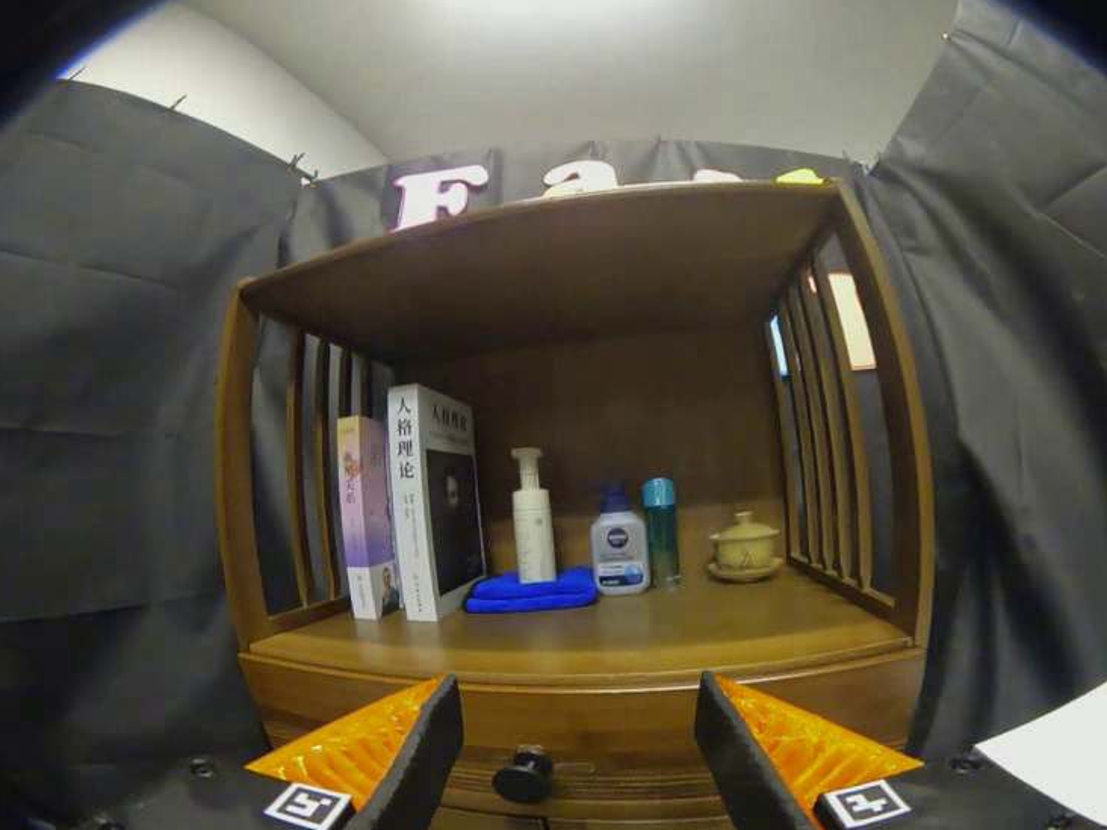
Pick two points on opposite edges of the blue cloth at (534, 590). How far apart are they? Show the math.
True size ≈ 13.1 cm
Edge pixels: (470, 597), (595, 585)
Size in pixels = √((595 - 470)² + (597 - 585)²) = 126 px
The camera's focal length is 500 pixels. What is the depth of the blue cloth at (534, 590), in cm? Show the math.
Depth = focal length × true size / size in pixels = 500 × 13.1 / 126 = 52.0 cm
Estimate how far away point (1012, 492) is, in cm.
69.9
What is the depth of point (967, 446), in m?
0.815
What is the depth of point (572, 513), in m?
0.660
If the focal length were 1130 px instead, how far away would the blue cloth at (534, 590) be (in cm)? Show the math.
Depth = focal length × true size / size in pixels = 1130 × 13.1 / 126 = 117.5 cm
